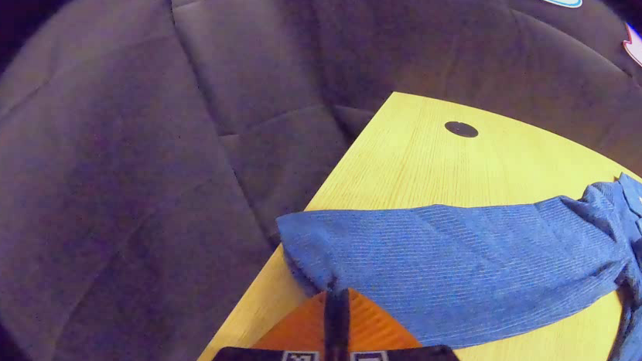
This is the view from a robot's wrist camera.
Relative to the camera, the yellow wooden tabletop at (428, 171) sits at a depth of twenty-four centimetres.
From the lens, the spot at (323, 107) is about forty-nine centimetres away.
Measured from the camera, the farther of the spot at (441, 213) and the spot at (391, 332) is the spot at (441, 213).
